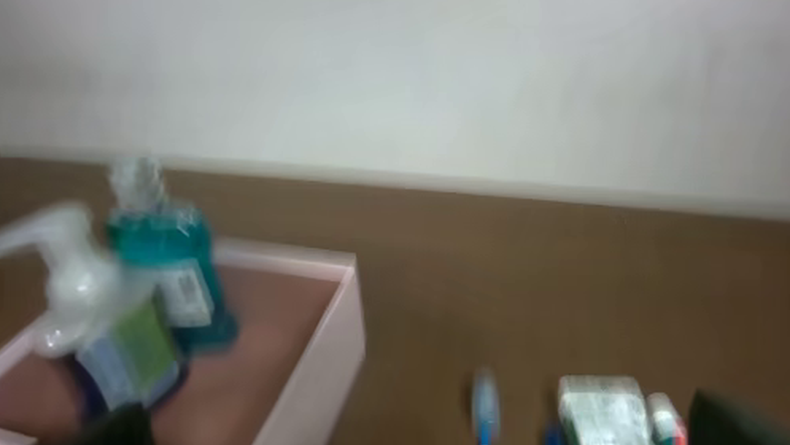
- If the camera pans left, does the blue bottle @ <159, 234> leave the frame earlier or later than whatever is at the centre right now?
- Later
- To centre the blue bottle @ <159, 234> in view, should the wrist camera pan right or left?
- Left
